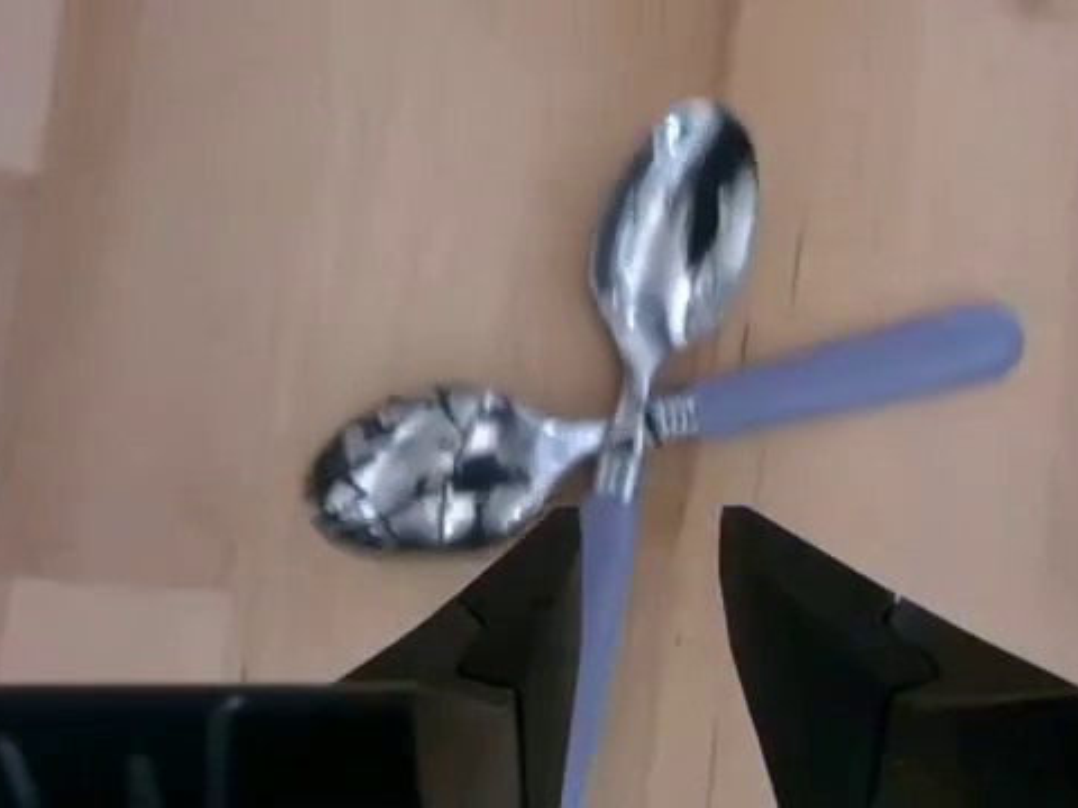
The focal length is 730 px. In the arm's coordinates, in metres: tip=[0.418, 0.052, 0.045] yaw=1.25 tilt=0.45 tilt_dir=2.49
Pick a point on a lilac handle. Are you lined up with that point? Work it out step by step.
Lilac handle: pixel (944, 351)
Where the gripper would land: (608, 507)
Error right in the image ≈ 0.080 m
Error up in the image ≈ 0.036 m
Image right, in the arm's axes = (cos(yaw), sin(yaw)) = (cos(1.25), sin(1.25)) = (0.315, 0.949)
Image up, in the arm's axes = (-sin(yaw), cos(yaw)) = (-0.949, 0.315)
Move = error right * image right + error up * image up = 0.080 * (0.315, 0.949) + 0.036 * (-0.949, 0.315) = (-0.009, 0.087) m
Target = tip + move = (0.418, 0.052) + (-0.009, 0.087) = (0.409, 0.139) m
Length of the move = sqrt((-0.009)^2 + 0.087^2) = 0.087 m
Lined up (within 0.02 m)? 0.087 >= 0.02, so no
